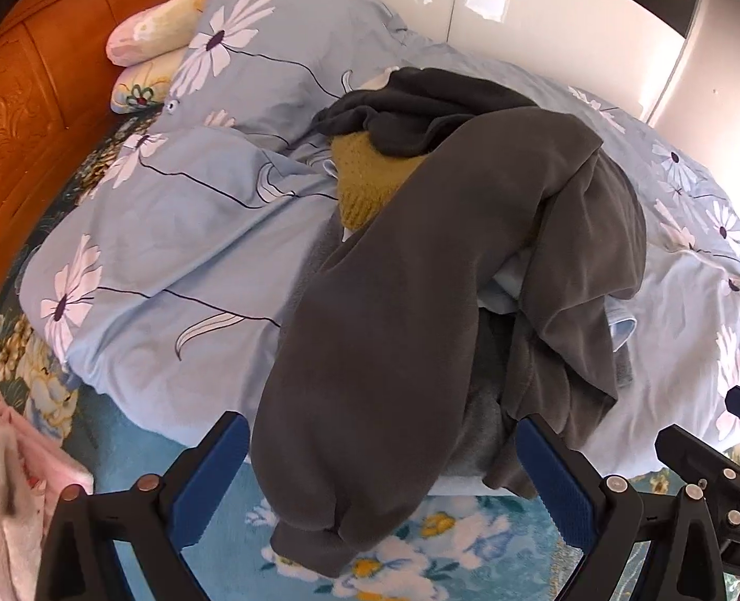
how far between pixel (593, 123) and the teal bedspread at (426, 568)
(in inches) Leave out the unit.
34.3
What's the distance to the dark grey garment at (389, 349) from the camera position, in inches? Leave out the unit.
8.0
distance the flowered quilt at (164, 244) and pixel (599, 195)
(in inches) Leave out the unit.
15.5
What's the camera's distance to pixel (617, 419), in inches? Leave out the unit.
8.7
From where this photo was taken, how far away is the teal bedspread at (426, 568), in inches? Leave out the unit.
7.6
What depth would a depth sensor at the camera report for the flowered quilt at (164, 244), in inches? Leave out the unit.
10.0
